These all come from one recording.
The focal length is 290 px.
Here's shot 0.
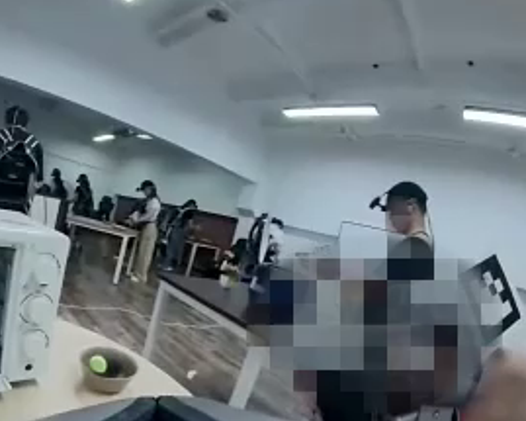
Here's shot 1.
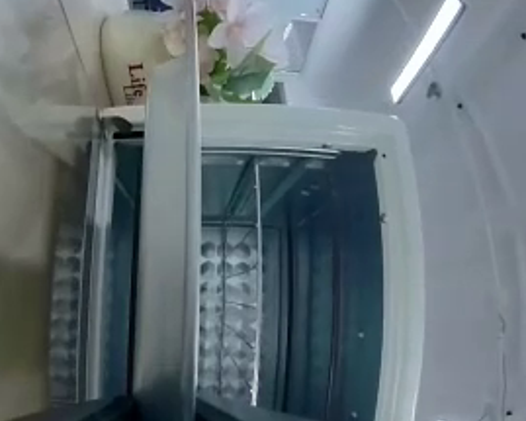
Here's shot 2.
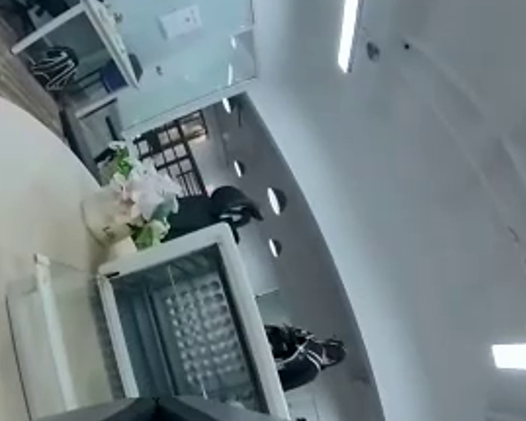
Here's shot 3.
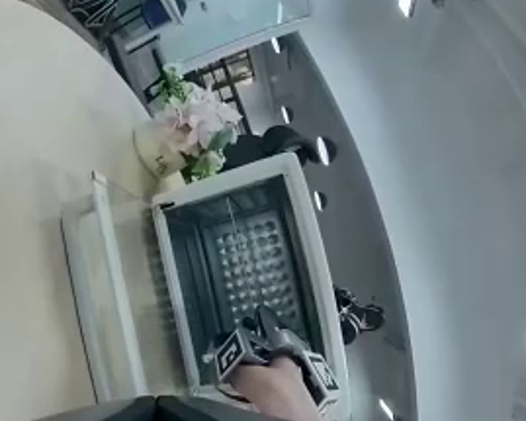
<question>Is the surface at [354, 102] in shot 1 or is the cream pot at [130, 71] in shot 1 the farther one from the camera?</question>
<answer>The surface at [354, 102] in shot 1 is further away.</answer>
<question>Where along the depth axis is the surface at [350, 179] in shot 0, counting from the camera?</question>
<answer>I'd estimate 16.3 ft.</answer>
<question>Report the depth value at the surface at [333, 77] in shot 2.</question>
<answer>The surface at [333, 77] in shot 2 sits about 14.5 ft away.</answer>
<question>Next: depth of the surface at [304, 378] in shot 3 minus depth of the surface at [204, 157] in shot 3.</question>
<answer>Something like -0.7 ft.</answer>
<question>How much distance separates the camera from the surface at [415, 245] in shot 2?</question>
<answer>Roughly 12.2 ft from the viewpoint.</answer>
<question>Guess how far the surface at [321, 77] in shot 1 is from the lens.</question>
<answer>15.1 ft.</answer>
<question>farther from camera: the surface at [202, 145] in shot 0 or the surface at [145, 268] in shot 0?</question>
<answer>The more distant is the surface at [202, 145] in shot 0.</answer>
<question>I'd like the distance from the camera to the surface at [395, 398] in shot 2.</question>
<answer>That's 10.3 ft.</answer>
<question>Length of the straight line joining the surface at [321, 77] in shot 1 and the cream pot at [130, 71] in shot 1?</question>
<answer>About 15.8 ft apart.</answer>
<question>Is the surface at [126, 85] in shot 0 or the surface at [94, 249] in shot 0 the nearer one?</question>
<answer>The nearer one is the surface at [126, 85] in shot 0.</answer>
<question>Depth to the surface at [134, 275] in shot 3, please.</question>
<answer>1.3 ft from the camera.</answer>
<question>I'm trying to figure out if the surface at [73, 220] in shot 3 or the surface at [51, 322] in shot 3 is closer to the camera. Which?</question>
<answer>Going with the surface at [51, 322] in shot 3.</answer>
